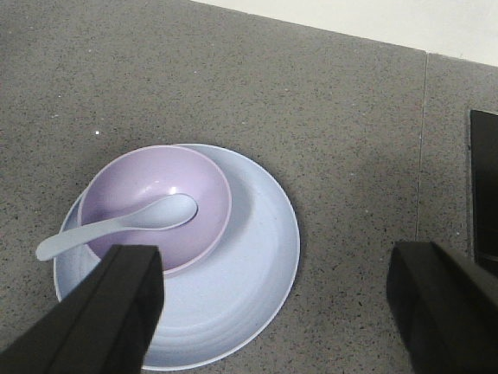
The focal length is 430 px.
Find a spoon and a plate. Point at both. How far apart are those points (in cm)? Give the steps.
Spoon: pixel (122, 226), depth ≈ 37.9 cm
Plate: pixel (252, 294), depth ≈ 39.2 cm
Gap across the image ≈ 13.0 cm
Depth gap = 39.2 − 37.9 = 1.3 cm
Straight-line distance = √(gap across the image² + depth gap²) = √(13.0² + 1.3²) = 13.1 cm
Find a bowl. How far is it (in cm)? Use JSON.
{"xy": [148, 177], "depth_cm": 43.2}
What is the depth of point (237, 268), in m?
0.409
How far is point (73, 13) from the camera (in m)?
0.620
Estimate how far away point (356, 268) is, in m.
0.425
